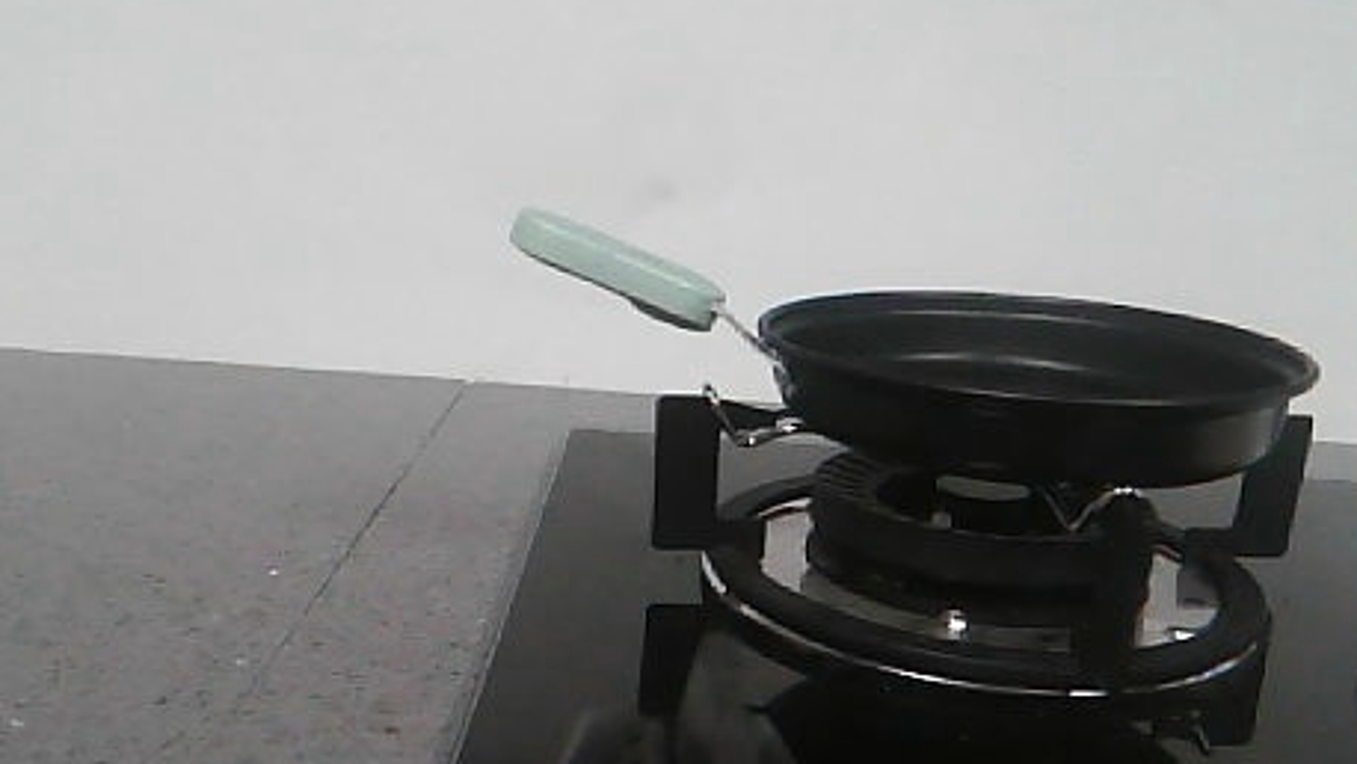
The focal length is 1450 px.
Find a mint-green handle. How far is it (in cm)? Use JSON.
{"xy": [650, 282], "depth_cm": 38.0}
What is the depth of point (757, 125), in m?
0.707
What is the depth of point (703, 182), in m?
0.715
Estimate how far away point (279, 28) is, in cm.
69.4
